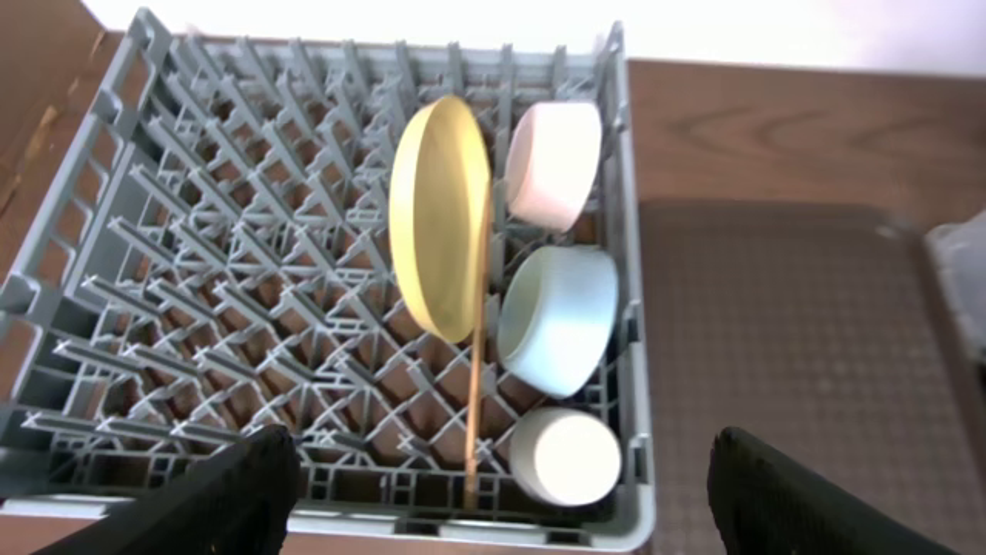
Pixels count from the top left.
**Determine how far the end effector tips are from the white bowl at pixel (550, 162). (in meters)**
About 0.327 meters

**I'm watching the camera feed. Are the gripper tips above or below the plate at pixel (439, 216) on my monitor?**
Below

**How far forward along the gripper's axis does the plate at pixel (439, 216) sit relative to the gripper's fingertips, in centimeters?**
About 29.7 centimeters

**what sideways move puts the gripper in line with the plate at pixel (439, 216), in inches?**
Left 1.7 inches

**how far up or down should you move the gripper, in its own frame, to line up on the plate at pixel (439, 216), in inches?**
Down 2.2 inches

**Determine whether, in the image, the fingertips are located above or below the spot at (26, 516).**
Above

